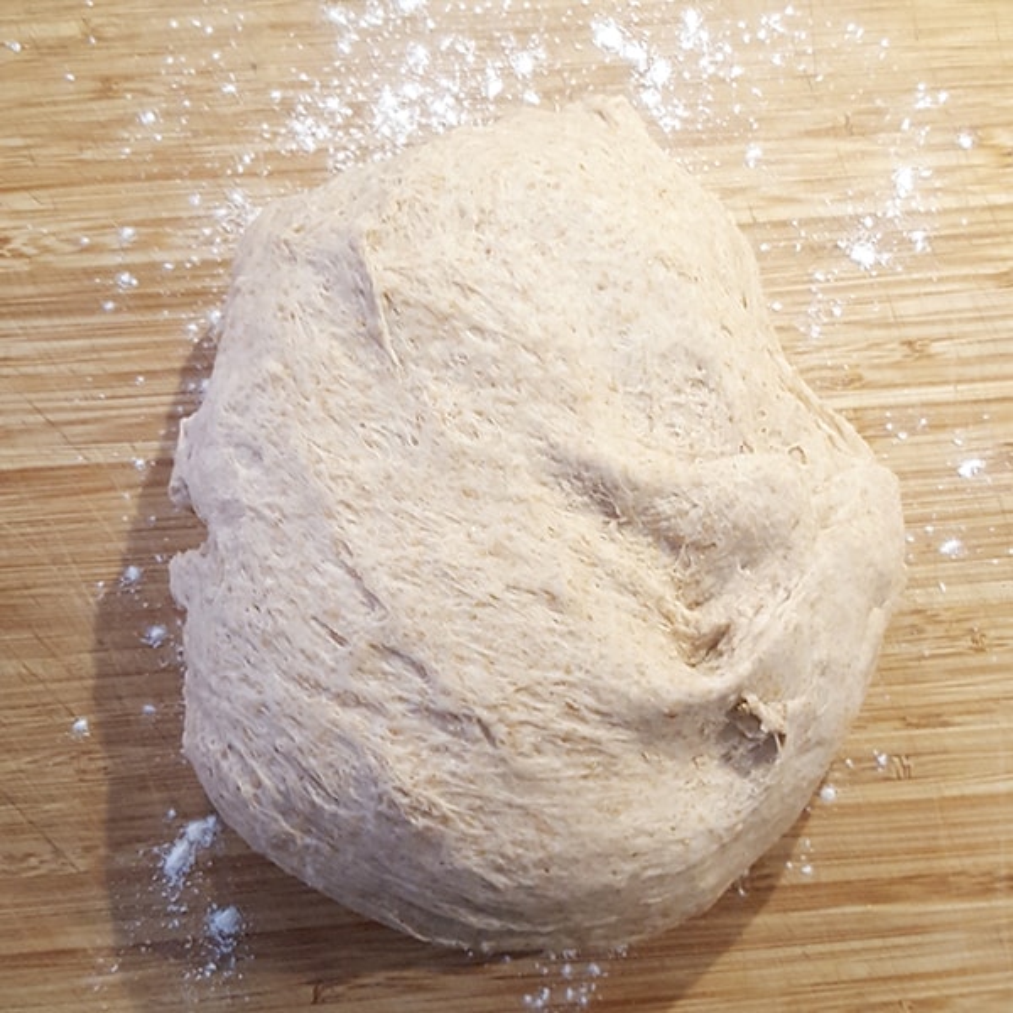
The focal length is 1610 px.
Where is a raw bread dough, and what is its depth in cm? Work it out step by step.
Location: (517, 546)
Endpoints: (497, 127), (544, 944)
Size in pixels = √((544 − 497)² + (944 − 127)²) = 818 px
Actual size ≈ 22.5 cm
Distance from the camera = focal length × actual size ÷ size in pixels = 1610 × 22.5 ÷ 818 = 44.3 cm
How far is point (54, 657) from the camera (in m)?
0.529
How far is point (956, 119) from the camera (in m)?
0.555
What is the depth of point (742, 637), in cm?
44.1
